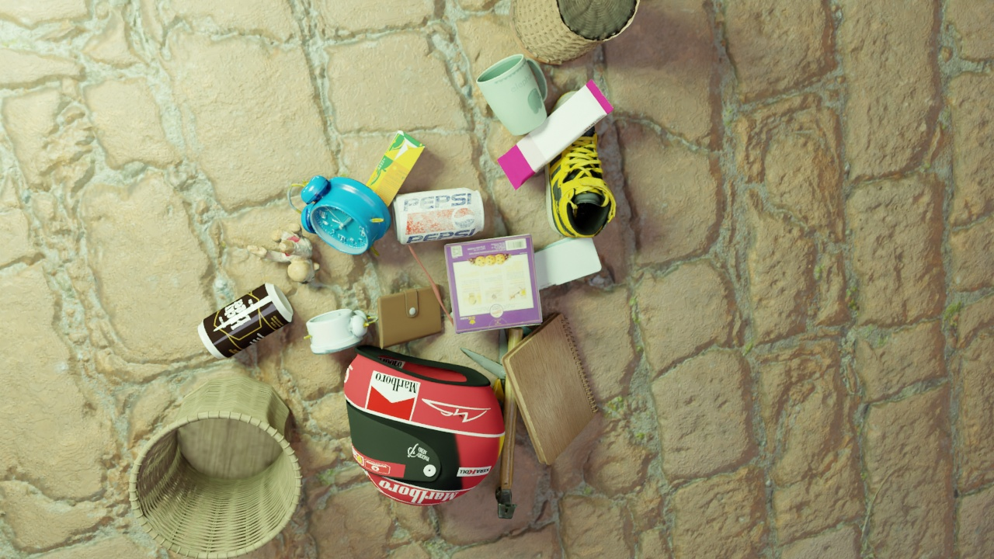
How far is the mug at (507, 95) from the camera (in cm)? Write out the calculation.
Endpoints: (498, 61), (539, 126)
Real span ≈ 12.0 cm
Span in pixels = √((539 - 498)² + (126 - 61)²) = 77 px
Focal length ≈ 710 px
Distance from the camera = focal length × real span / span in pixels = 710 × 12.0 / 77 = 110.6 cm
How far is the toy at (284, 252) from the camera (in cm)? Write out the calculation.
Endpoints: (277, 230), (304, 283)
Real span ≈ 9.3 cm
Span in pixels = √((304 - 277)² + (283 - 230)²) = 59 px
Distance from the camera = focal length × real span / span in pixels = 710 × 9.3 / 59 = 111.9 cm
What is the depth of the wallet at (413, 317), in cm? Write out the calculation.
Endpoints: (376, 323), (440, 306)
Real span ≈ 10.7 cm
Span in pixels = √((440 - 376)² + (323 - 306)²) = 66 px
Distance from the camera = focal length × real span / span in pixels = 710 × 10.7 / 66 = 115.1 cm
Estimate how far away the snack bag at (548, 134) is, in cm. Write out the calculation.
Endpoints: (505, 174), (603, 94)
Real span ≈ 19.8 cm
Span in pixels = √((603 - 505)² + (174 - 94)²) = 127 px
Distance from the camera = focal length × real span / span in pixels = 710 × 19.8 / 127 = 110.7 cm
